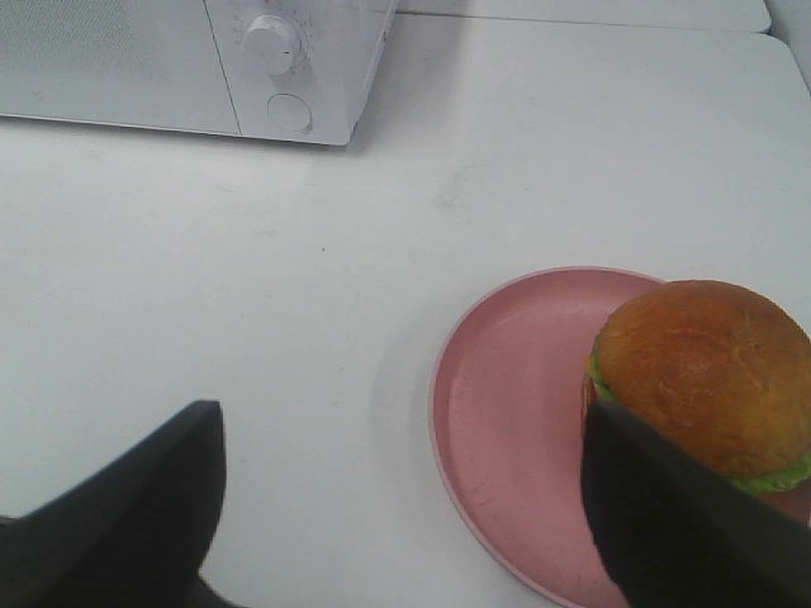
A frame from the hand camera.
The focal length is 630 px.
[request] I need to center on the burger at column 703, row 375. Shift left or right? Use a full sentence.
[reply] Relative to my fingers, the burger at column 703, row 375 is on my right.
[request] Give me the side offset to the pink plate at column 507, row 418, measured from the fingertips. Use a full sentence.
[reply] Measured sideways from the fingers, the position of the pink plate at column 507, row 418 is 0.062 metres right.
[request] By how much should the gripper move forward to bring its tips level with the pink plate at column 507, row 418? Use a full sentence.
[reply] Along the tool axis, the pink plate at column 507, row 418 sits beyond the tool tip by 0.204 metres.
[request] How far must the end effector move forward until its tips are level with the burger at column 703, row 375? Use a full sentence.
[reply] The burger at column 703, row 375 lies ahead of the gripper tips, along the gripper axis, by 0.135 metres.
